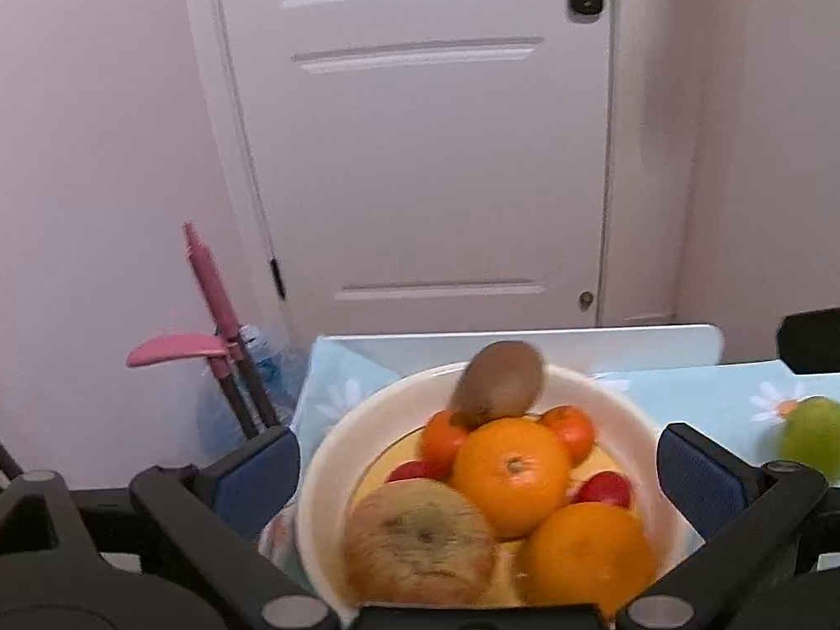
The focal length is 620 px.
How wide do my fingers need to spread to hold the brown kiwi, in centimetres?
5.5
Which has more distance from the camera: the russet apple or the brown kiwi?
brown kiwi
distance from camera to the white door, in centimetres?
112.2
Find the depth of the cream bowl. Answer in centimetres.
33.1
